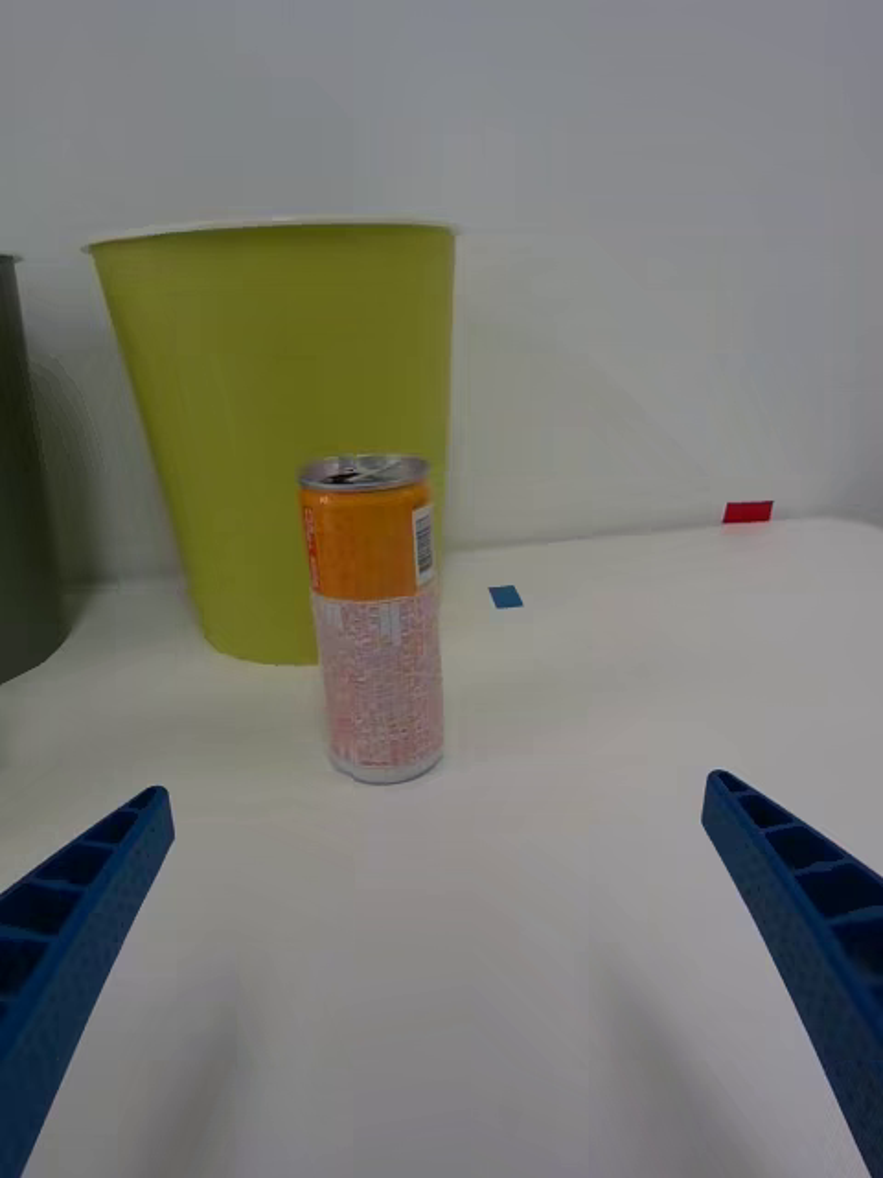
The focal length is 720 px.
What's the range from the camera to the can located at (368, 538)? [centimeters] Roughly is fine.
Roughly 27 centimeters.
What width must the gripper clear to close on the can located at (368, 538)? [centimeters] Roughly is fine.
roughly 5 centimeters
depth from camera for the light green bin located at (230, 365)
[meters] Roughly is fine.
It's about 0.34 meters away.
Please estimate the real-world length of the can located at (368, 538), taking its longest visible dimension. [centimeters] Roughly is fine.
It's 14 centimeters long.
